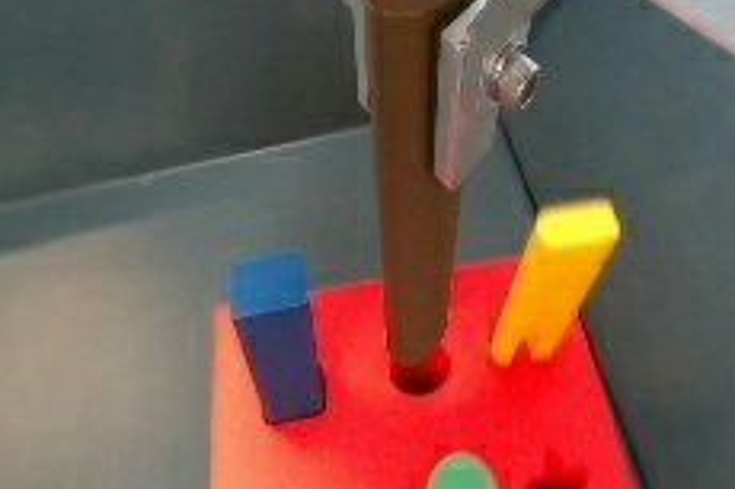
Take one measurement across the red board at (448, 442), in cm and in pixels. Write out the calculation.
True size ≈ 23.2 cm
Edge pixels: (212, 442), (618, 442)
Apparent size = 618 − 212 = 406 px
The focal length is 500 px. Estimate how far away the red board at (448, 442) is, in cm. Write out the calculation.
Distance from the camera = focal length × true size / apparent size = 500 × 23.2 / 406 = 28.6 cm
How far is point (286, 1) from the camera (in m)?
0.375
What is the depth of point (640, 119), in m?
0.368
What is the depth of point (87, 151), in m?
0.386
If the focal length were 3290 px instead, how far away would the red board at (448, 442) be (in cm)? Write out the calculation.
Distance from the camera = focal length × true size / apparent size = 3290 × 23.2 / 406 = 188.0 cm
